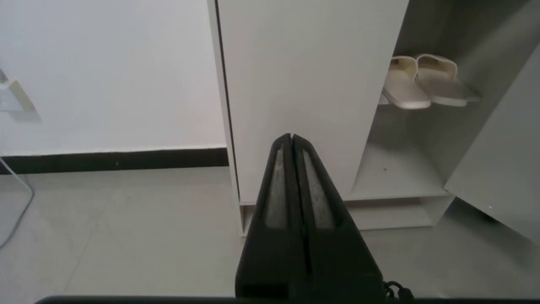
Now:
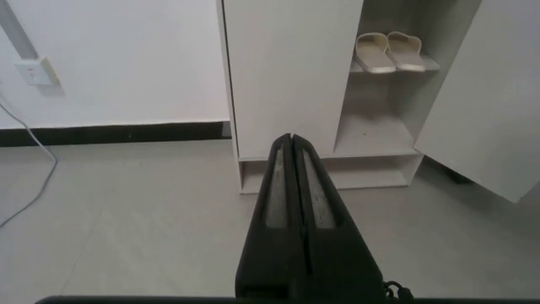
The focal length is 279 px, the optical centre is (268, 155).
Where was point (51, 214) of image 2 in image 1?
[21, 263]
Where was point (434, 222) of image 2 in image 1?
[466, 274]
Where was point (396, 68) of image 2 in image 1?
[431, 103]
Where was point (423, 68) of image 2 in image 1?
[463, 103]
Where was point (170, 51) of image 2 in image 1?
[160, 73]
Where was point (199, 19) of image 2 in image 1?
[193, 36]
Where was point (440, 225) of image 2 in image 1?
[474, 277]
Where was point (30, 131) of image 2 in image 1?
[2, 159]
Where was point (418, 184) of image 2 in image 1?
[446, 224]
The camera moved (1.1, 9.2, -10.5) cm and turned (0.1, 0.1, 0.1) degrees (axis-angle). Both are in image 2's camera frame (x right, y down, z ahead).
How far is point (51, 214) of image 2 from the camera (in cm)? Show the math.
Match in image 1: (21, 263)
Lens distortion: small
Without the rotation = (21, 263) rotated by (-0.1, -0.1, -0.1) degrees = (20, 264)
Parallax in y = 264 - 214 = 50 px
Pixels from centre = 264 - 155 = 109 px
Depth = (focal length * move down - pixels from centre * move ahead) / parallax = (279 * 9.2 - 109 * (-10.5)) / 50 = (2566.8 - (-1144.5)) / 50 = 3711.3 / 50 = 74.2 cm
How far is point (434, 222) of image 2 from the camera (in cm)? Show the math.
Match in image 1: (466, 274)
Lens distortion: small
Without the rotation = (466, 274) rotated by (-0.1, -0.1, -0.1) degrees = (466, 274)
Parallax in y = 274 - 222 = 52 px
Pixels from centre = 274 - 155 = 119 px
Depth = (focal length * move down - pixels from centre * move ahead) / parallax = (279 * 9.2 - 119 * (-10.5)) / 52 = (2566.8 - (-1249.5)) / 52 = 3816.3 / 52 = 73.4 cm
